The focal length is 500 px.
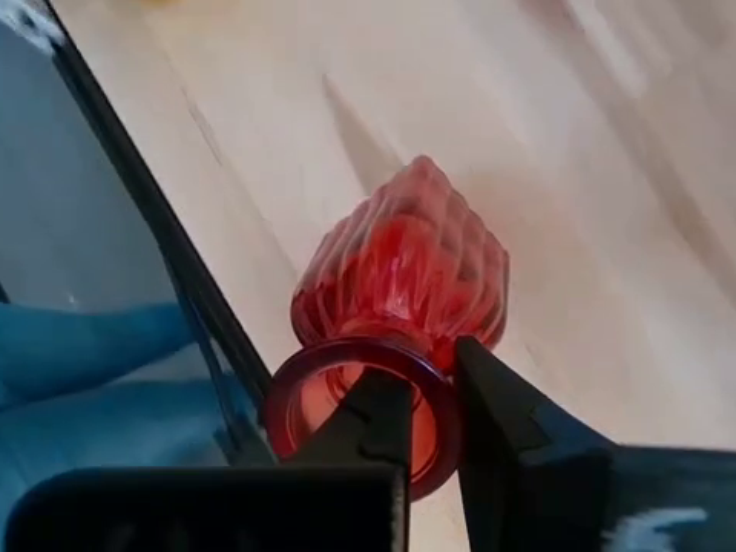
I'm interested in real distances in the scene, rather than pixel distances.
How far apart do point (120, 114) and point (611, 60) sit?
0.27 metres

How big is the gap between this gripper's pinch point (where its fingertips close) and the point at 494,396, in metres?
0.03

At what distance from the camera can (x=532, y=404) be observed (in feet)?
0.24

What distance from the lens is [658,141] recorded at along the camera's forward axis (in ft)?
0.64

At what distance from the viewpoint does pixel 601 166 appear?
205mm

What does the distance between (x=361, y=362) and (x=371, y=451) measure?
0.097 feet

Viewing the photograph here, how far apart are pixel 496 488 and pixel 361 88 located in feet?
0.70

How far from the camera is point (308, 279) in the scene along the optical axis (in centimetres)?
12.3

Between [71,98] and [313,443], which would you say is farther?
[71,98]

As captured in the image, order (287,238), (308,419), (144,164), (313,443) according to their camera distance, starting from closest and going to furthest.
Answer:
(313,443), (308,419), (287,238), (144,164)

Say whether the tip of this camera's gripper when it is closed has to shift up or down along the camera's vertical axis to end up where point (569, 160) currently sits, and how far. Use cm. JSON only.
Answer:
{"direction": "up", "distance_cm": 6.8}

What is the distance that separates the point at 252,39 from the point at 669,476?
0.904 feet

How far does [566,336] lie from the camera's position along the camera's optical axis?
0.22 m

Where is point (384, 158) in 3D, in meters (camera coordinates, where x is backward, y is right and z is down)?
(-0.242, 0.008, -0.057)

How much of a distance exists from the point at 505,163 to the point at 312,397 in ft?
0.52

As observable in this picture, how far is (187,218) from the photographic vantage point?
296 mm

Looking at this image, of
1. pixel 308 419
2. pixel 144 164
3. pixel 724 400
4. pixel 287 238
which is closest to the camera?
pixel 308 419

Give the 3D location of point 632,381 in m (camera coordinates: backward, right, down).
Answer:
(-0.215, 0.117, 0.046)

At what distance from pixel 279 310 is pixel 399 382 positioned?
207mm

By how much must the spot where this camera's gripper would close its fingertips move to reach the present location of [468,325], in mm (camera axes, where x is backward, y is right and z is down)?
(-8, 11, -7)

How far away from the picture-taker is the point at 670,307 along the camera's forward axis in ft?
0.67

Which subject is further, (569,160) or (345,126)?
(345,126)

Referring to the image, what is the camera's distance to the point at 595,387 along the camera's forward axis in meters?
0.22

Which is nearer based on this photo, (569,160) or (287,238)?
(569,160)

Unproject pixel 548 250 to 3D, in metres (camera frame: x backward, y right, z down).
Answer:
(-0.219, 0.080, -0.011)

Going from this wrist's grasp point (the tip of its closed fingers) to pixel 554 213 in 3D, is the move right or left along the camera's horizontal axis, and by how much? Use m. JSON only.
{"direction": "right", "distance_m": 0.069}

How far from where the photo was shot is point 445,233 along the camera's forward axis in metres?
0.12
